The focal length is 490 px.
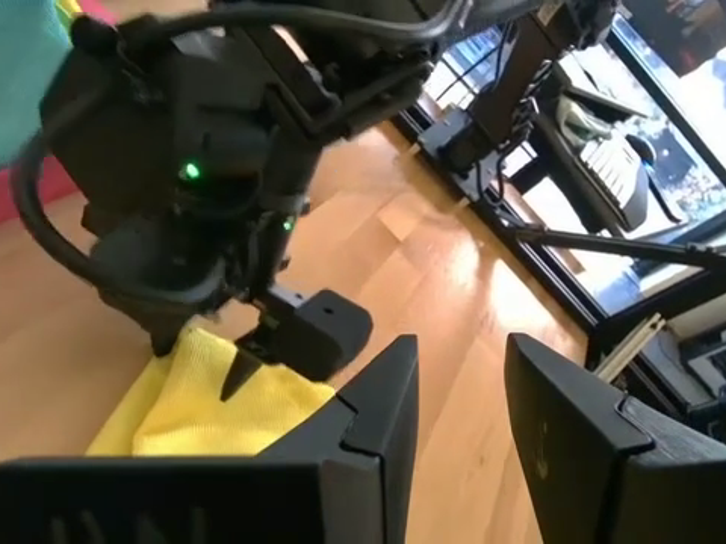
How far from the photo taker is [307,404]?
406mm

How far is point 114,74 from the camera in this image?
20.1 cm

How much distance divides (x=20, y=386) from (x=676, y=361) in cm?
357.2

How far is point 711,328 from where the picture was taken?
9.813ft

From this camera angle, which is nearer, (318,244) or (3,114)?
(3,114)

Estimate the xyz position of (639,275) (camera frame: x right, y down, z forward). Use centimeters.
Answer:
(190.6, 2.6, 319.8)

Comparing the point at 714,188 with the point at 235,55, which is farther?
the point at 714,188

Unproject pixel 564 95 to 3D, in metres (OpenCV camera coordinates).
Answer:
(0.419, -0.366, 0.979)

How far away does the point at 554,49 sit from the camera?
1.489 feet

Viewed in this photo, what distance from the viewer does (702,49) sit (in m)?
1.08

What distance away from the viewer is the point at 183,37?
7.80 inches

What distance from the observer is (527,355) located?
0.09 m

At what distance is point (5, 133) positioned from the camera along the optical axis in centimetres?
30.5

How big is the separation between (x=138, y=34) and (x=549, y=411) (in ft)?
0.66

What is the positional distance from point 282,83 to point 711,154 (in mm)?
3433

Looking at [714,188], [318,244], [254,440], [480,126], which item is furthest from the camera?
[714,188]

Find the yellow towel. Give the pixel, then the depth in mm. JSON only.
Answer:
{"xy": [182, 408], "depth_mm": 348}

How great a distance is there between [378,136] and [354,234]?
20.2 centimetres
